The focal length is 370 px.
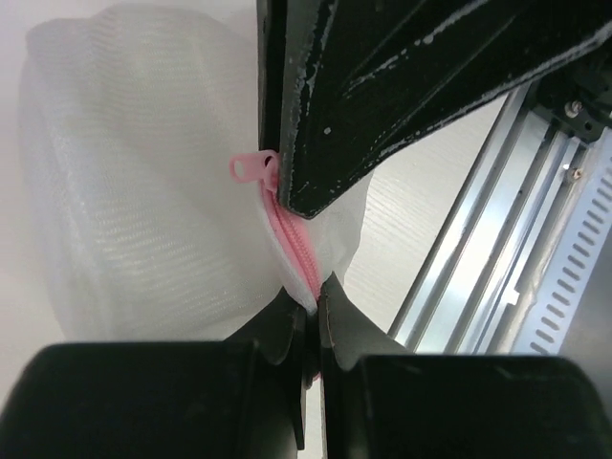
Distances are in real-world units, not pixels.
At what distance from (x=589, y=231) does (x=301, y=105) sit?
0.330 metres

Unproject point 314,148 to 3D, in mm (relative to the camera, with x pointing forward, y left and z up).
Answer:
(82, -1, 18)

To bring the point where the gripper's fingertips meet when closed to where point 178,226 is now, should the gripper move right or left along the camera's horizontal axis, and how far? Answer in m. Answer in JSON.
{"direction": "left", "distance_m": 0.077}

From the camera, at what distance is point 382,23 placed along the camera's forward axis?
57 mm

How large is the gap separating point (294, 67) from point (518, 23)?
0.036 m

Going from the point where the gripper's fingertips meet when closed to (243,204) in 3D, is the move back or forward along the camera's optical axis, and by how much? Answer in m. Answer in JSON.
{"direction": "forward", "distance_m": 0.069}

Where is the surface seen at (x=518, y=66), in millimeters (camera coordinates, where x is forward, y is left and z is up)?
(63, -36, 28)

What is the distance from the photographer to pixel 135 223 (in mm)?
207

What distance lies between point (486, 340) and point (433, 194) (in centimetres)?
11.7

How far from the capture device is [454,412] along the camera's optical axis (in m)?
0.030

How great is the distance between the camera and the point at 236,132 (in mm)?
228

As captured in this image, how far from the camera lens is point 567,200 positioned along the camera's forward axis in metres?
0.302

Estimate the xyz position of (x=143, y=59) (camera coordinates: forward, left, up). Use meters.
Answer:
(0.216, 0.098, 0.100)

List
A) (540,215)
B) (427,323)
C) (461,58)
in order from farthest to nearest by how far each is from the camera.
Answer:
(540,215) → (427,323) → (461,58)

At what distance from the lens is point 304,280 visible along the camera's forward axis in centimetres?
10.8

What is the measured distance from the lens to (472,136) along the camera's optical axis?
0.292 meters

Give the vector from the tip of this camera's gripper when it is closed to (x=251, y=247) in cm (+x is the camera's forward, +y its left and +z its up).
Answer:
(6.8, 3.6, 0.9)

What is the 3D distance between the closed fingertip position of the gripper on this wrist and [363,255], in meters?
0.123

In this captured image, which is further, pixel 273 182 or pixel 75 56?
pixel 75 56

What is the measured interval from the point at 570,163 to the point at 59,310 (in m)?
0.388

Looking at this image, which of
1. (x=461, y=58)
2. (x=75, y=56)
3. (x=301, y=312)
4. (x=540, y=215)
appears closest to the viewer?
(x=461, y=58)

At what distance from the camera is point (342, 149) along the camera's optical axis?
0.083m

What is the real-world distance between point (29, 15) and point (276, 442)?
29.4 cm

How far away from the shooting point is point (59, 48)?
0.215 meters

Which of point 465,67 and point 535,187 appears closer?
point 465,67

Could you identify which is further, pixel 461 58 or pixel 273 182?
pixel 273 182

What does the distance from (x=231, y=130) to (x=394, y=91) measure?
6.88 inches
